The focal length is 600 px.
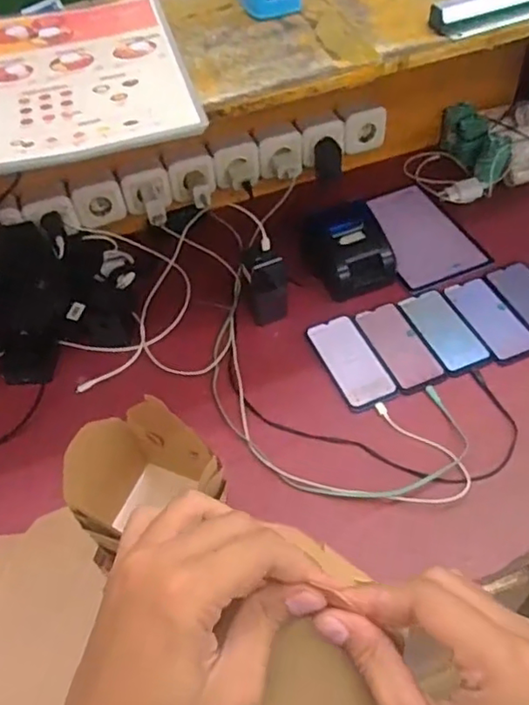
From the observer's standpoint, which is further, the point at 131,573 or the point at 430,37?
the point at 430,37

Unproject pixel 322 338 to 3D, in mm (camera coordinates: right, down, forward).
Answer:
(90, -23, 938)

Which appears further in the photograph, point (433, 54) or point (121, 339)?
point (121, 339)

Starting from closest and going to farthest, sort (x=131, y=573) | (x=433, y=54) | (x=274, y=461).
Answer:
(x=131, y=573) < (x=433, y=54) < (x=274, y=461)

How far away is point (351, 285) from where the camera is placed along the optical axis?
0.973 meters

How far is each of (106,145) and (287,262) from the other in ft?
1.512

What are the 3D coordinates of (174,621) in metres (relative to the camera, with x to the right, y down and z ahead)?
(-0.035, 0.104, 0.231)

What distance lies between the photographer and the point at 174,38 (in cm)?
67.8

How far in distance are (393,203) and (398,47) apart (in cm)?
52.7

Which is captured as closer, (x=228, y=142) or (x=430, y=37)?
(x=430, y=37)

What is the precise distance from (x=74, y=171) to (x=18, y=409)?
1.341 ft

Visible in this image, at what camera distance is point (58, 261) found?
3.282 ft

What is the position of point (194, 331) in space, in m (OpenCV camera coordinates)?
(-0.115, -0.035, 0.985)

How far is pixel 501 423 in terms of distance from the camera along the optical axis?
81.6 centimetres

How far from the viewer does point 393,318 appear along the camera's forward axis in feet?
3.112

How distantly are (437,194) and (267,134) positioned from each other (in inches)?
13.57

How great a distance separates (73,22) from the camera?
2.380ft

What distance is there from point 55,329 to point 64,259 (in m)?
0.121

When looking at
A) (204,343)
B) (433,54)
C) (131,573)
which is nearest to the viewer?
(131,573)

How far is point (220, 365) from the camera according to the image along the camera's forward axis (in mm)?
927

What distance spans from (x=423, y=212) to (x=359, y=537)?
631mm

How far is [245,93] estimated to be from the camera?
60.6 centimetres

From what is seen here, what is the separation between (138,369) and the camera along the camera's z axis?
93.8cm
